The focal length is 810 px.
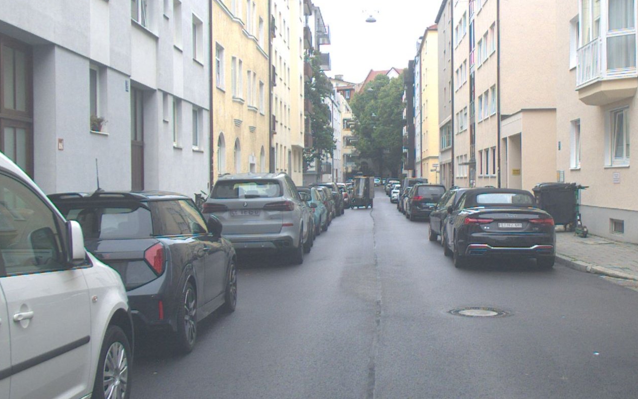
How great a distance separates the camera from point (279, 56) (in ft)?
170

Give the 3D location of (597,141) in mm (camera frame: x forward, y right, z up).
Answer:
(20649, 7245, 1425)

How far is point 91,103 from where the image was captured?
1702 cm

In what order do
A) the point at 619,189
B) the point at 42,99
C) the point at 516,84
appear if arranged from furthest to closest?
the point at 516,84 → the point at 619,189 → the point at 42,99

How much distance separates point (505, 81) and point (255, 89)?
12.4m

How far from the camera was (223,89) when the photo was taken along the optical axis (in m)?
32.9

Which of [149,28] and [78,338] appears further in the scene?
[149,28]

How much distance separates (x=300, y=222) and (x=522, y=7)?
23139mm

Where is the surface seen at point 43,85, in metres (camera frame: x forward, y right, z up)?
(15.20, -4.97, 1.96)

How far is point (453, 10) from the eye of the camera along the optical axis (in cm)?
5592

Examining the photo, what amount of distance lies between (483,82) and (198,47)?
58.7 feet

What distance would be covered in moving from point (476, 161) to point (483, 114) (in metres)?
3.82

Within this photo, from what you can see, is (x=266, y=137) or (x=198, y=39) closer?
(x=198, y=39)

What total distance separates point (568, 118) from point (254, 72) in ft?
63.5

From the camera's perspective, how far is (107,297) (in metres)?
5.13

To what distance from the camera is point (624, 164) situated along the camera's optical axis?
751 inches

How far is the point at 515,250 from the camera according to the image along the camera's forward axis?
45.9ft

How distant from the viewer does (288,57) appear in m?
57.9

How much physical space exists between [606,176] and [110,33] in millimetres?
12252

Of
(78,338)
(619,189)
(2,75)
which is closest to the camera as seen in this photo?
(78,338)

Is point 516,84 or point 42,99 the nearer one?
point 42,99

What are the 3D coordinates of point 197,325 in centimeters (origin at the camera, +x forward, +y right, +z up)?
(763, -110, -110)

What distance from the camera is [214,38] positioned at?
30.5 meters
